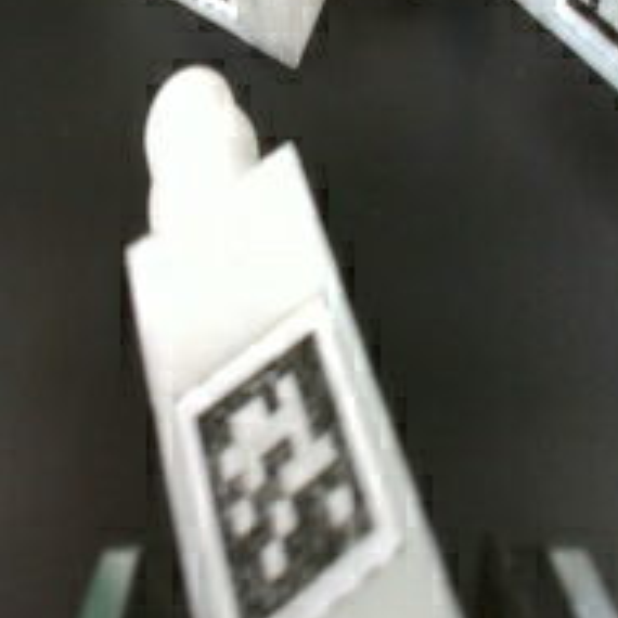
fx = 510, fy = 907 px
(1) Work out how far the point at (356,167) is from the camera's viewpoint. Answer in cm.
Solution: 12.8
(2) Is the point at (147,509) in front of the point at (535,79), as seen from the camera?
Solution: Yep.
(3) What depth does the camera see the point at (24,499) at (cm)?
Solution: 10.6
